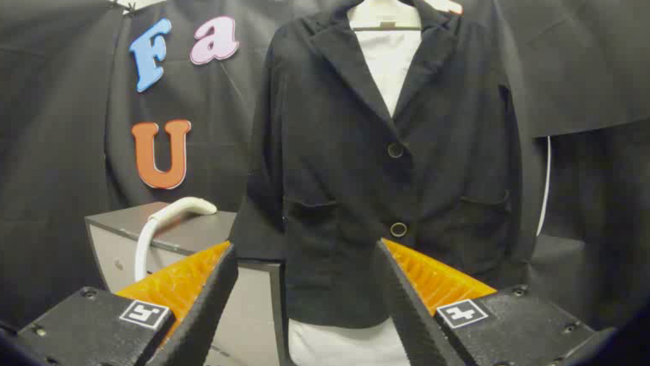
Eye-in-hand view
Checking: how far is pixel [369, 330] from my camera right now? Roughly 38.3cm from the viewpoint.
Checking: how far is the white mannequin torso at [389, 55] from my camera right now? Roughly 37.0cm from the viewpoint.
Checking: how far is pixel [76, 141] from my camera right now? Roughly 71.2cm from the viewpoint.
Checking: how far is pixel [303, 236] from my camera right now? Roughly 37.3cm from the viewpoint.
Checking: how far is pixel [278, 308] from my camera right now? Roughly 41.3cm from the viewpoint.
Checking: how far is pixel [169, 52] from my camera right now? Roughly 82.5cm from the viewpoint.
